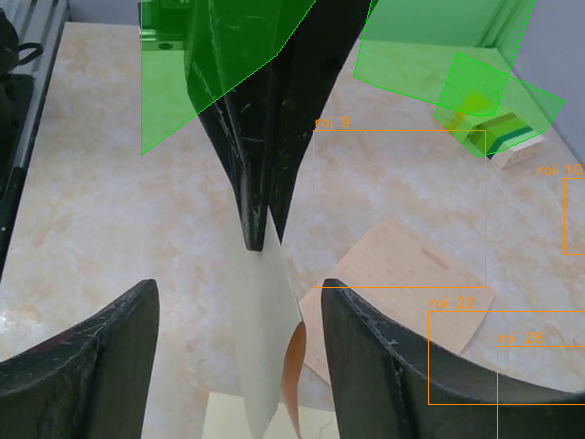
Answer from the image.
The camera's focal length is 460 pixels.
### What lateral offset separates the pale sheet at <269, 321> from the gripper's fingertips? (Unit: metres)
right: 0.010

